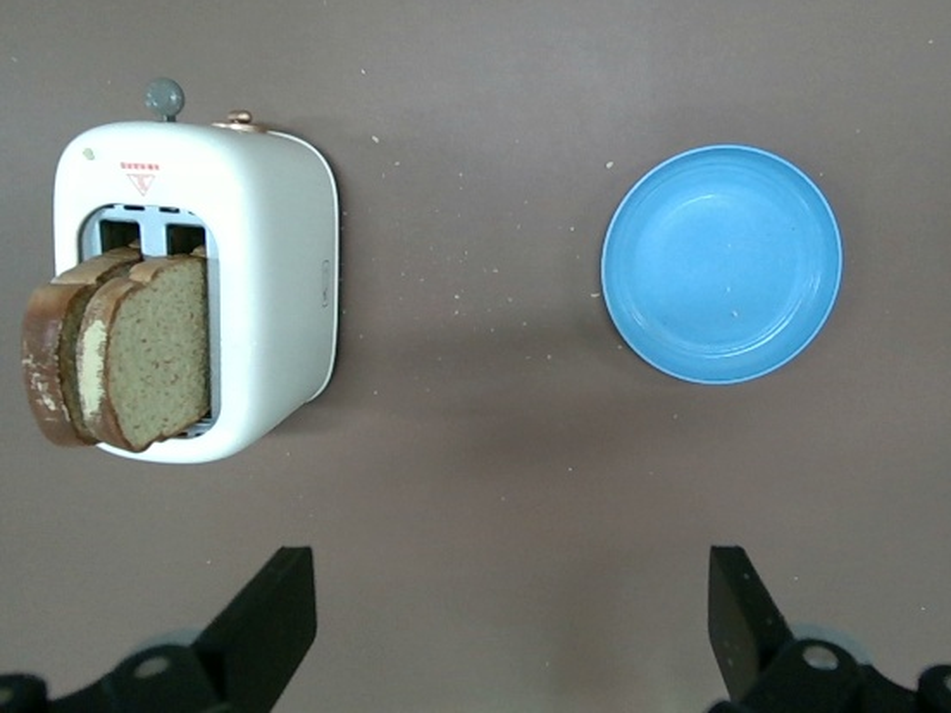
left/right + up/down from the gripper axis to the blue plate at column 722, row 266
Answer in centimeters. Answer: right by 15.0 centimeters; up by 6.2 centimeters
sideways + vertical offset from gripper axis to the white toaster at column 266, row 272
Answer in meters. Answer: left by 0.180 meters; up by 0.061 meters
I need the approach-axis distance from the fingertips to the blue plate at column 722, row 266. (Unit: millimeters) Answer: approx. 410 millimeters
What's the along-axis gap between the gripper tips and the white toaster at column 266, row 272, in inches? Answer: approx. 10.9 inches
